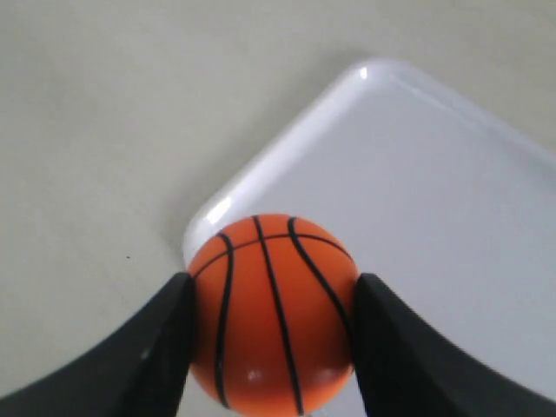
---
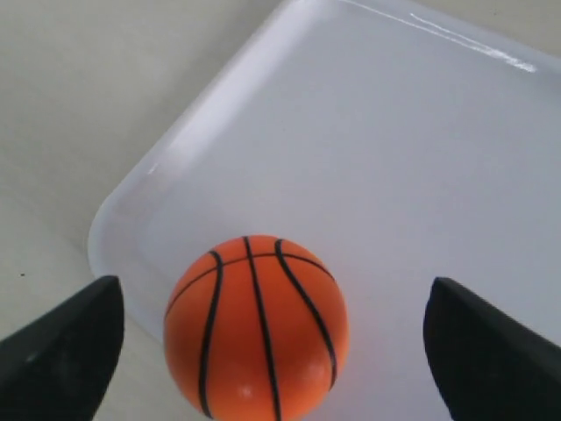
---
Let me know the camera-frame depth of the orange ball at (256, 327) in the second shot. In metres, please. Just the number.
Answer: 0.115
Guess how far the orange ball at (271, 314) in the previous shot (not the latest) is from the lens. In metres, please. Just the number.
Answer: 0.104
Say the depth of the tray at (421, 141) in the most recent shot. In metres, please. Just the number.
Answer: 0.188
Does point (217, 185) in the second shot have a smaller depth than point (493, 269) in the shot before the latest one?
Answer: yes
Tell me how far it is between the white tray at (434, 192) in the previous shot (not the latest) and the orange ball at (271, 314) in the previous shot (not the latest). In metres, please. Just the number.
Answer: 0.177
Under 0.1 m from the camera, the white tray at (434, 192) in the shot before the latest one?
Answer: no
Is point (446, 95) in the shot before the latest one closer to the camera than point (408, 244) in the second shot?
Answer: no
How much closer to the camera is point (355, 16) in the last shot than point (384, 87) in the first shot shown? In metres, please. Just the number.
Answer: 0.061
